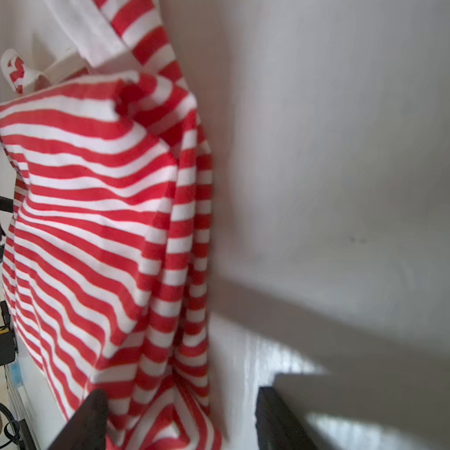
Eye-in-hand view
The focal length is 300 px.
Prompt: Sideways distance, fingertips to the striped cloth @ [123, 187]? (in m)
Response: 0.018 meters left.

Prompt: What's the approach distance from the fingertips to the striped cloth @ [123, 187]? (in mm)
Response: ~35 millimeters.

